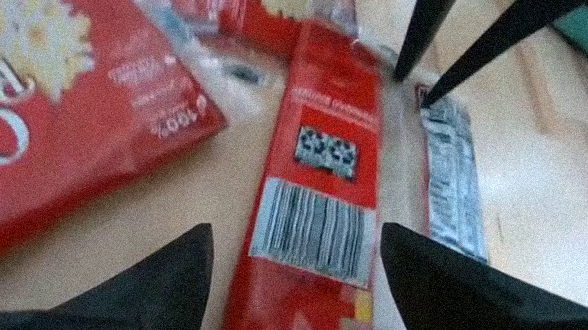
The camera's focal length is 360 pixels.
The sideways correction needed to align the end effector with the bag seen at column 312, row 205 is 0.4 centimeters right.
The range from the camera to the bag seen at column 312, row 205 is 12.1 centimeters.
